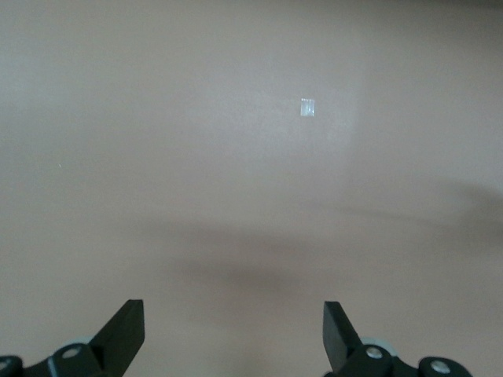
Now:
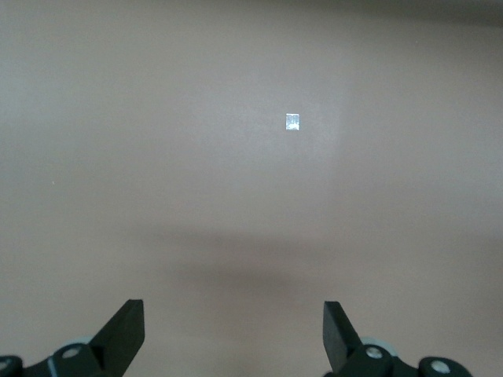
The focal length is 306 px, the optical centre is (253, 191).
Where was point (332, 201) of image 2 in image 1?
[345, 190]
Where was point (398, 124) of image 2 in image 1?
[416, 112]
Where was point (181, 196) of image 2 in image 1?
[191, 182]
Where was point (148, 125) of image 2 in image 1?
[158, 108]
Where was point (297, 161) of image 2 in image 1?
[311, 148]
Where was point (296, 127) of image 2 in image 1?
[311, 113]
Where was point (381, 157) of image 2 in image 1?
[398, 146]
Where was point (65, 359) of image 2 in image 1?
on the gripper
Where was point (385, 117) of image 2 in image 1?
[403, 105]
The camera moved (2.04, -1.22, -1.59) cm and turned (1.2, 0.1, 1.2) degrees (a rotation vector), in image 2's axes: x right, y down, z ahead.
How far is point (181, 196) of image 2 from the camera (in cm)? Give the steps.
Match in image 1: (191, 182)
Lens distortion: small
Corrected for the turn = (191, 182) rotated by (-1.2, -0.1, -1.2) degrees = (190, 190)
Shift in x = 190 - 181 = 9 px, too small to triangulate
Estimated depth ~ 58.5 cm
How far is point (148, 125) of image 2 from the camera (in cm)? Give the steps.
Match in image 1: (158, 108)
Lens distortion: small
Corrected for the turn = (158, 108) rotated by (-1.2, -0.1, -1.2) degrees = (156, 117)
Shift in x = 156 - 148 = 8 px, too small to triangulate
Estimated depth ~ 57.4 cm
